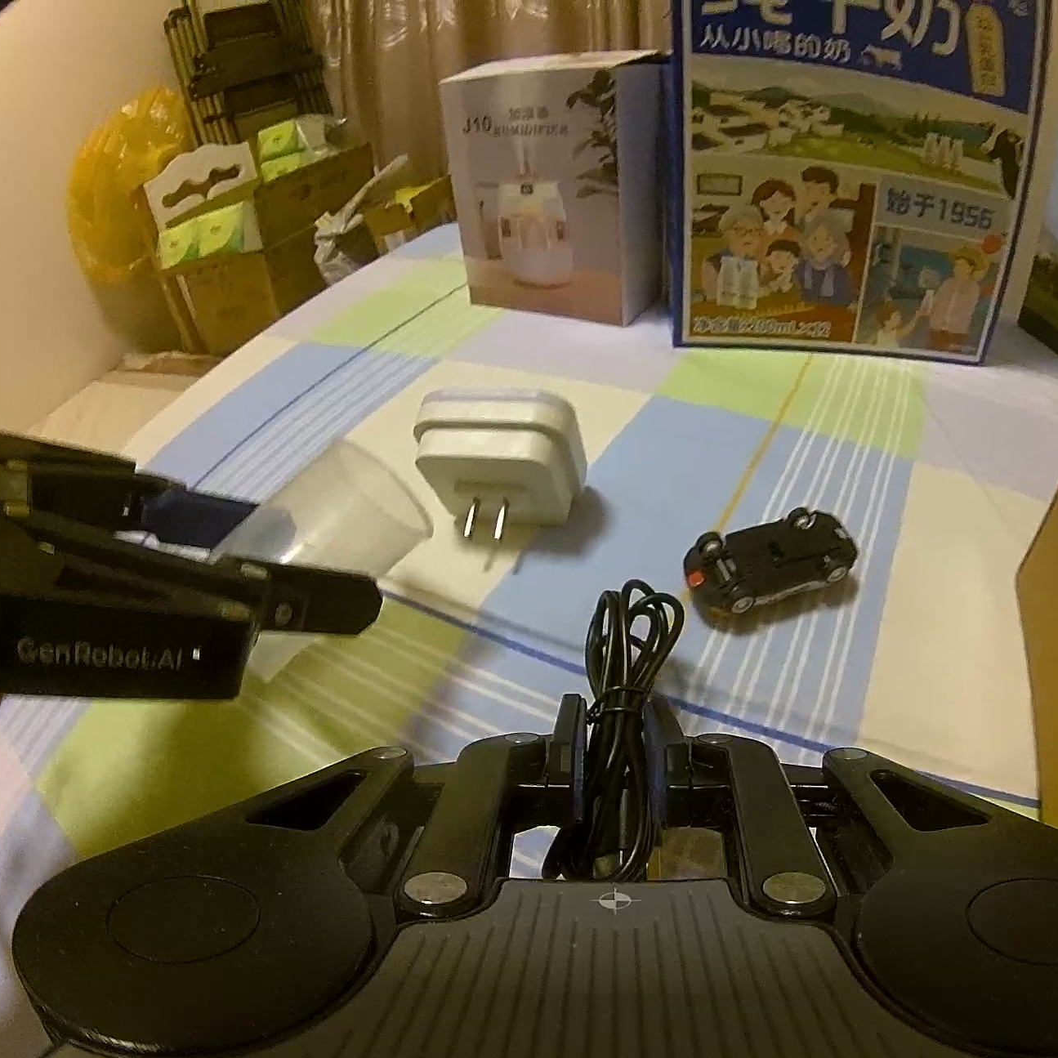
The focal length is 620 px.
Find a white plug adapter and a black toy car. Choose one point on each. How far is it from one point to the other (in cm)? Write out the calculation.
White plug adapter: at (502, 458), depth: about 21.5 cm
Black toy car: at (767, 560), depth: about 21.7 cm
Difference across the image: about 10.2 cm
Depth difference = 21.7 - 21.5 = 0.2 cm
Distance = sqrt(difference across the image^2 + depth difference^2) = sqrt(10.2^2 + 0.2^2) = 10.2 cm
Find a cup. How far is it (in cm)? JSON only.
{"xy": [346, 507], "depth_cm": 17.1}
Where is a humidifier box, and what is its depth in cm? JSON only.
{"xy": [546, 189], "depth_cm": 33.2}
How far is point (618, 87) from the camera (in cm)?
26.8
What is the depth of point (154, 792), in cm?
17.2
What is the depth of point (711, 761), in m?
0.09
